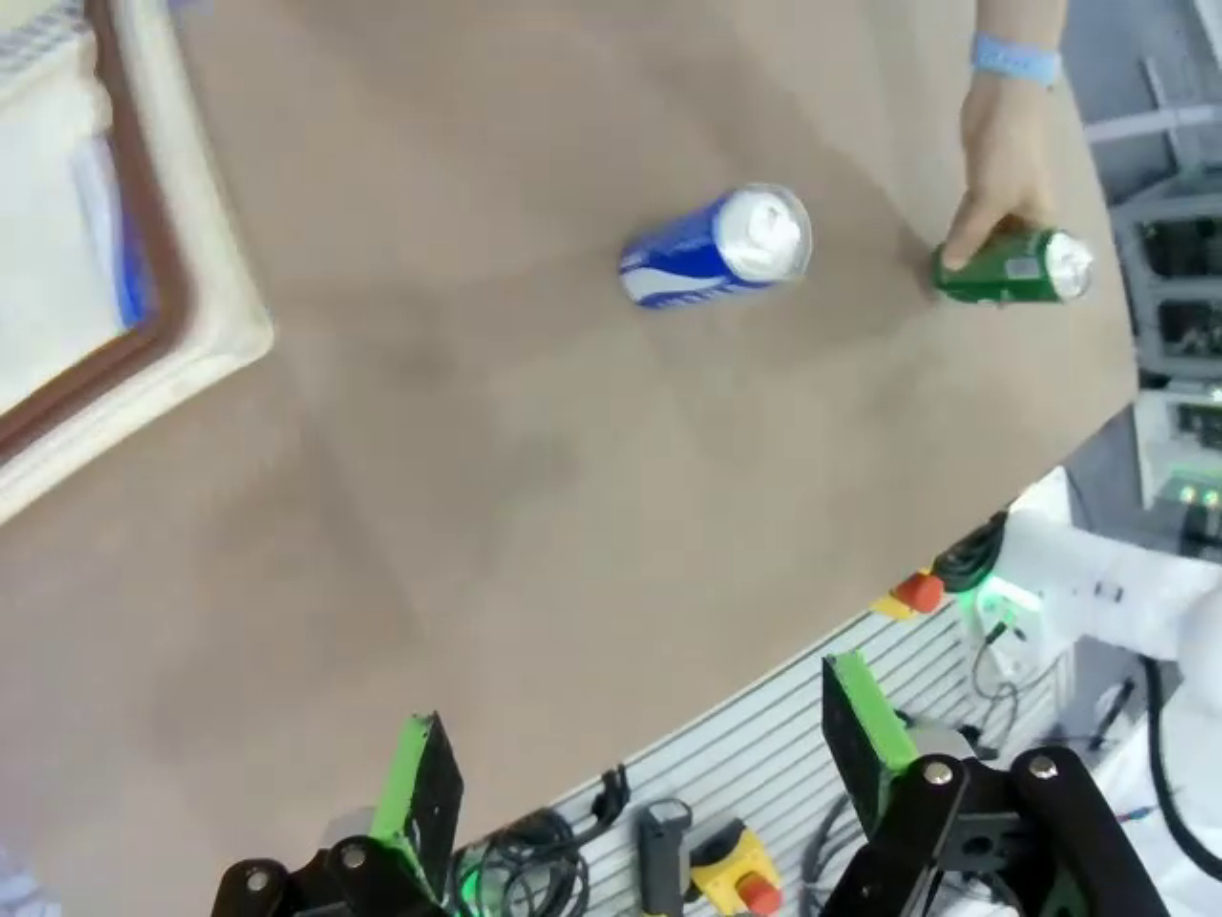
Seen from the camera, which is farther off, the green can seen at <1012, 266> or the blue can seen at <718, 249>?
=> the green can
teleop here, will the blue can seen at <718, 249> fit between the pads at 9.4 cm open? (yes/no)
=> yes
